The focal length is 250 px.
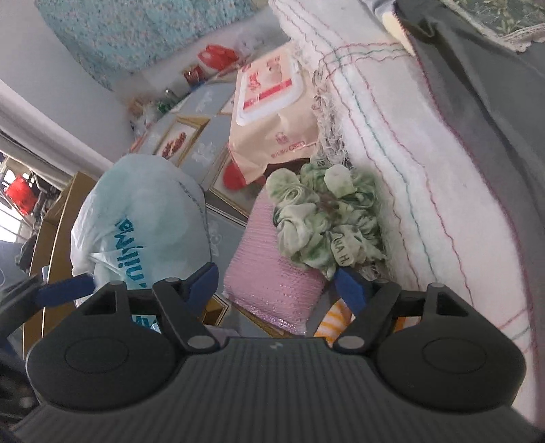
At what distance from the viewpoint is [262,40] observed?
4.483 feet

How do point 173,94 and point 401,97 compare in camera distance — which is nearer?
point 401,97

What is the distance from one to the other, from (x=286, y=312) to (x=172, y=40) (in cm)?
177.0

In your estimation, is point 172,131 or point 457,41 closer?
point 457,41

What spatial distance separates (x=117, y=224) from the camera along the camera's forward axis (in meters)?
0.21

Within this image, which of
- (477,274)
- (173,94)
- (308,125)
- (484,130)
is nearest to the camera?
(477,274)

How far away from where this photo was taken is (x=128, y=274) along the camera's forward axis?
0.19 metres

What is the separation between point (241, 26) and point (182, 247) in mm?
1630

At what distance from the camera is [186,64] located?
4.854 feet

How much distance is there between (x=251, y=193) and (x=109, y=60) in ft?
5.96

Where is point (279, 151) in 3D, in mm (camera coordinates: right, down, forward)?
(3, -53, 229)

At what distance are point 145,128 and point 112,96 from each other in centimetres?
44.3

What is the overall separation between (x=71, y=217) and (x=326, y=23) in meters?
0.44

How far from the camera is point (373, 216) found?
0.16m

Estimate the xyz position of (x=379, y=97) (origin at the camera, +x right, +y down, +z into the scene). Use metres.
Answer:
(0.077, -0.083, 0.167)

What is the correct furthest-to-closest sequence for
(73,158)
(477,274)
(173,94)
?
(173,94) → (73,158) → (477,274)

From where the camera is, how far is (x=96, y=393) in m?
0.04

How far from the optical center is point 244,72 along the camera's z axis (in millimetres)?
292

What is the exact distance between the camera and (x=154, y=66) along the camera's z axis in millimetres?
1431

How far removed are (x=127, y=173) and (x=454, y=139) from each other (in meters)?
0.31

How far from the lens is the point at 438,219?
12.3 cm

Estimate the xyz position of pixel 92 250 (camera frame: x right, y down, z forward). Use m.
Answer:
(-0.185, 0.041, 0.207)
